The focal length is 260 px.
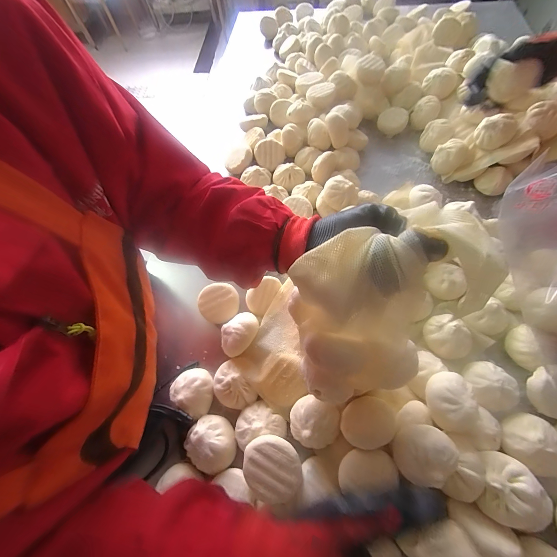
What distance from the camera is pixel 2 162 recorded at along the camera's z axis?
0.149m

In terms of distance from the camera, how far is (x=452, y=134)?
2.061 ft

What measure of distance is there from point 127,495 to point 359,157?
0.749 metres

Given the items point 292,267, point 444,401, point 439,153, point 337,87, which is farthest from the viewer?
point 337,87

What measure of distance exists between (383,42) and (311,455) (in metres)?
1.202

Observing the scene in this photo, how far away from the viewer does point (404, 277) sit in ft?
0.742

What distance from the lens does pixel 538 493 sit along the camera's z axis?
0.311 meters

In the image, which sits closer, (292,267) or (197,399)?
(292,267)

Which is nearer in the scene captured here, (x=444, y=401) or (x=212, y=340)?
(x=444, y=401)

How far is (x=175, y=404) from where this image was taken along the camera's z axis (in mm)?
418

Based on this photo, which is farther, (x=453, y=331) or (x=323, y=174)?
(x=323, y=174)

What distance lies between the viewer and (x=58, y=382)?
169 millimetres

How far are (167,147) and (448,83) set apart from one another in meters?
0.773

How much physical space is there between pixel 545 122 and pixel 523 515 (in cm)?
70.0

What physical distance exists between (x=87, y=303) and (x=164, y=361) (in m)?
0.338

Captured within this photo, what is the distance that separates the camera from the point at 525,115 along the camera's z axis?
55.0cm

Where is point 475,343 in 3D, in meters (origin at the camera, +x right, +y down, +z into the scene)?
(0.330, 0.109, 0.441)

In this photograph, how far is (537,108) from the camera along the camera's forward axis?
535 mm

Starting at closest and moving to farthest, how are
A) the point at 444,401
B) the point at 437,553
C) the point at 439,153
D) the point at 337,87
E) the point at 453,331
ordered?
the point at 437,553, the point at 444,401, the point at 453,331, the point at 439,153, the point at 337,87

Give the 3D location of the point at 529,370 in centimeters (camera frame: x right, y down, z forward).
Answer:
(40.7, 14.9, 42.6)

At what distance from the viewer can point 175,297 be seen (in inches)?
21.75

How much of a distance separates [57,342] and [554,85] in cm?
91.9

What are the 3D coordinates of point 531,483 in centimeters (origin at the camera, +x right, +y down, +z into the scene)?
(30.4, 24.6, 31.6)
